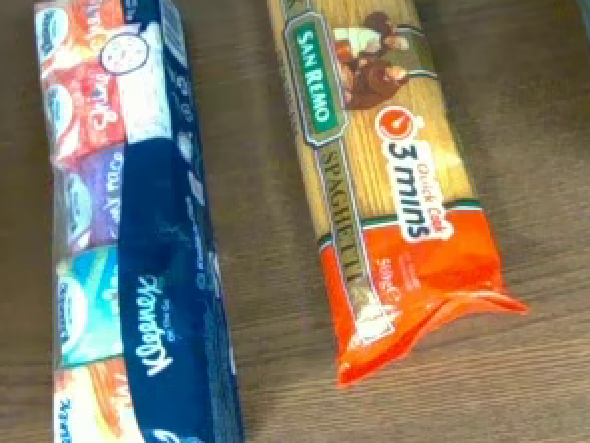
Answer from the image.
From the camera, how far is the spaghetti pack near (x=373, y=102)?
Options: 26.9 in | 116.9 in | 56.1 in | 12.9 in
12.9 in
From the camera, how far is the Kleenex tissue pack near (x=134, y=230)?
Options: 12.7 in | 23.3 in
12.7 in
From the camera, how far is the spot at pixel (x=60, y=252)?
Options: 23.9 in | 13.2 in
13.2 in
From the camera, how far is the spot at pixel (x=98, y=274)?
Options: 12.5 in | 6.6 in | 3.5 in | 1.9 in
12.5 in
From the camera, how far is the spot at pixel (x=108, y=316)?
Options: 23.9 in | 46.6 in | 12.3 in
12.3 in
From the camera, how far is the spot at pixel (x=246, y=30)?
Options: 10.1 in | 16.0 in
16.0 in
